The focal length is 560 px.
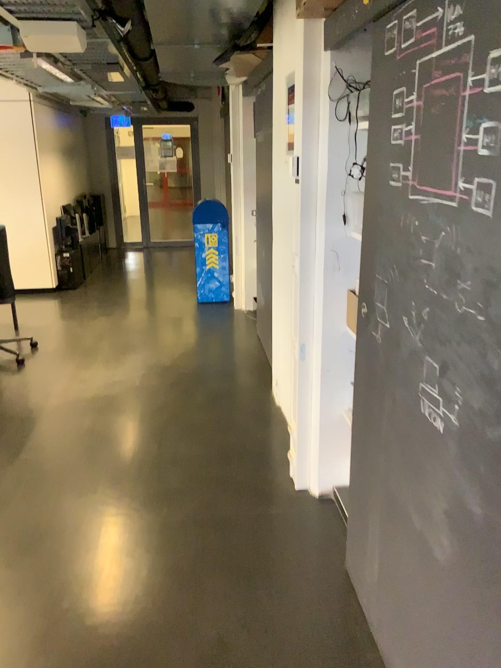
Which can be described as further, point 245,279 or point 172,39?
point 245,279

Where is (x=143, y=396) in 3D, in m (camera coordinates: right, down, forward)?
(-0.70, 0.46, 3.66)

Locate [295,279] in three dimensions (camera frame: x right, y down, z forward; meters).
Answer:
(0.20, -0.21, 2.42)

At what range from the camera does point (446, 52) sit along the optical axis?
45.7 inches

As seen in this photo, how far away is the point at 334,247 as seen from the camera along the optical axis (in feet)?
7.41

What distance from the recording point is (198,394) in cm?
370

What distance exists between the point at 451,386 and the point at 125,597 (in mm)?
1482

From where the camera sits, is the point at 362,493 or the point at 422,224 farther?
the point at 362,493

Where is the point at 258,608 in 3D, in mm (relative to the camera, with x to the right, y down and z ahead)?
(31, 994, 1961)

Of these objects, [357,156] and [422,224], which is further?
[357,156]

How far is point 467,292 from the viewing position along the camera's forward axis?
110cm

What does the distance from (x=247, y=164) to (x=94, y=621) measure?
3.48m

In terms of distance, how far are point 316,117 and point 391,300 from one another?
966mm

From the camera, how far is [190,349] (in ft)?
14.7

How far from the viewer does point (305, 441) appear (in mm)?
2580

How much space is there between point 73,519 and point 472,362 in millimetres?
1977

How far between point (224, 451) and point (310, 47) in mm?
1989

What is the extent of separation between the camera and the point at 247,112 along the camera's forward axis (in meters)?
4.36

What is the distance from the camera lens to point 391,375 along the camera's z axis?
1557mm

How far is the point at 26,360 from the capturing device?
4246 mm

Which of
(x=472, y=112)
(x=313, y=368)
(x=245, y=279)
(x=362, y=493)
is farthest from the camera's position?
(x=245, y=279)

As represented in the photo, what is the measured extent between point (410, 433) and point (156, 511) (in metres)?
1.46

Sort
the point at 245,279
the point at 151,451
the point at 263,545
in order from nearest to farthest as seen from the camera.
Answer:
the point at 263,545 < the point at 151,451 < the point at 245,279
